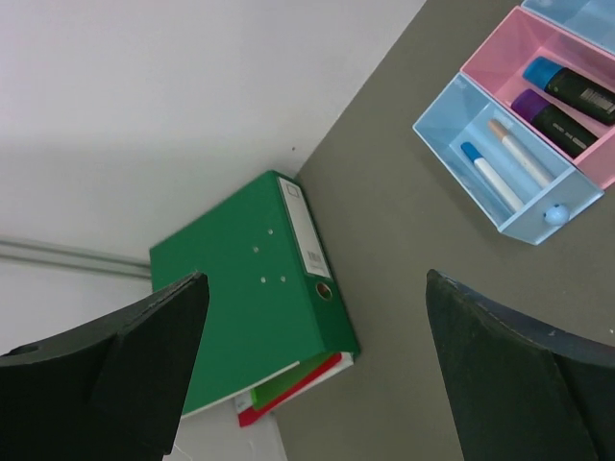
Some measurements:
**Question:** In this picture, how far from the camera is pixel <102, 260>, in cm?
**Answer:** Roughly 66.0 cm.

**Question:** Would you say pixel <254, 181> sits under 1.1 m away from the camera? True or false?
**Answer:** True.

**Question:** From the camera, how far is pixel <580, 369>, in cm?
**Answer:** Roughly 6.0 cm.

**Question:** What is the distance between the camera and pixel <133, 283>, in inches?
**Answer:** Roughly 27.2 in.

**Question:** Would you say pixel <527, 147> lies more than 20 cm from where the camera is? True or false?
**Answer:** True.

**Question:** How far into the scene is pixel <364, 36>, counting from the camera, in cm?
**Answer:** Roughly 56.0 cm.

